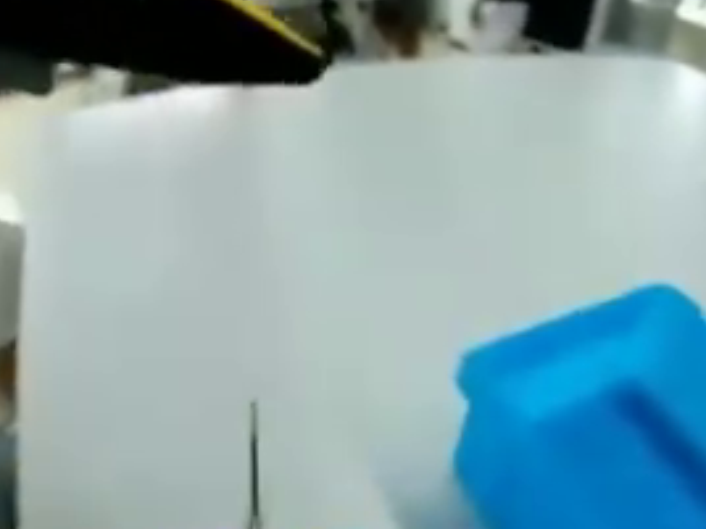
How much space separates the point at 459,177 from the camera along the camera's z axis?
43.7 centimetres

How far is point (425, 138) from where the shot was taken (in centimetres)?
50.7

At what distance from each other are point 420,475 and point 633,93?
72.1cm

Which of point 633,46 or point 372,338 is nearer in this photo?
point 372,338

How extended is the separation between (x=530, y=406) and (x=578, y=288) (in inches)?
5.01

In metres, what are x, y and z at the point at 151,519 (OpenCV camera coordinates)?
(-0.071, 0.095, 0.181)

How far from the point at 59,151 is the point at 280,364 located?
14.89 inches

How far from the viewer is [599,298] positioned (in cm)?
30.7

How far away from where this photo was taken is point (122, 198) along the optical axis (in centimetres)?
39.8

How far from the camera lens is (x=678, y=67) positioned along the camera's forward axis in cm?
95.9

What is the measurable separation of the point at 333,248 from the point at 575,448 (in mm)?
188

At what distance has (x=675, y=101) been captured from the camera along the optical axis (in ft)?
2.349

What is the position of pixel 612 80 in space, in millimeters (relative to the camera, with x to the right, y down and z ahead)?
(414, -281, 770)

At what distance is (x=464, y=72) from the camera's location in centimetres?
73.5

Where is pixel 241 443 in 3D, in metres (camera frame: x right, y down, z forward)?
(-0.044, 0.074, 0.217)

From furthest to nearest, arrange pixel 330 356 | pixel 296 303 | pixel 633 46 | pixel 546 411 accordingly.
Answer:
pixel 633 46 > pixel 296 303 > pixel 330 356 > pixel 546 411

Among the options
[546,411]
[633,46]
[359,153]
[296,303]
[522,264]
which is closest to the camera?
[546,411]

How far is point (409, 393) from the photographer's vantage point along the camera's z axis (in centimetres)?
24.5

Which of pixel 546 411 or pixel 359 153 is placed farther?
pixel 359 153

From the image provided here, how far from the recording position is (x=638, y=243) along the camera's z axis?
0.362 m

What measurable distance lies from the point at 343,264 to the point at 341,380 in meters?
0.095

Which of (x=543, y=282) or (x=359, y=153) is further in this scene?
(x=359, y=153)

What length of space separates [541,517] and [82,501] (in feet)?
0.545
